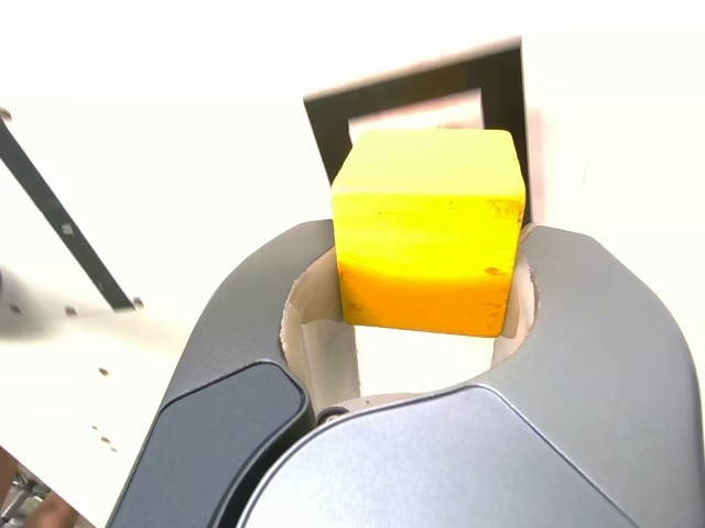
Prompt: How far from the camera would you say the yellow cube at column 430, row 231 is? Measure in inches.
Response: about 3.6in

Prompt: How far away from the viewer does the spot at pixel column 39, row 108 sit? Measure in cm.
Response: about 23.0cm

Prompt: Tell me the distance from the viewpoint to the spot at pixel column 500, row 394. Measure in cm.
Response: about 6.2cm

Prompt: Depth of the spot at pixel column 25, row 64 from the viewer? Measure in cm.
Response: about 21.7cm

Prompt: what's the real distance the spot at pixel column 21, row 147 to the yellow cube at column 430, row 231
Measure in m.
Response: about 0.265m

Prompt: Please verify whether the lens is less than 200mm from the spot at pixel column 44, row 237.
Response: no

